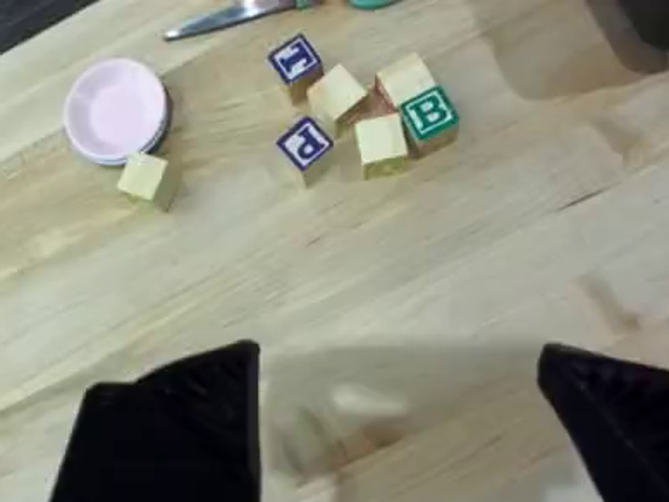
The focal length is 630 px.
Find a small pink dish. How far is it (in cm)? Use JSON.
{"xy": [117, 105], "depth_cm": 47.9}
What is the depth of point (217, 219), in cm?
45.6
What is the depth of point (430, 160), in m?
0.434
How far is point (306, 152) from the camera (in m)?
0.419
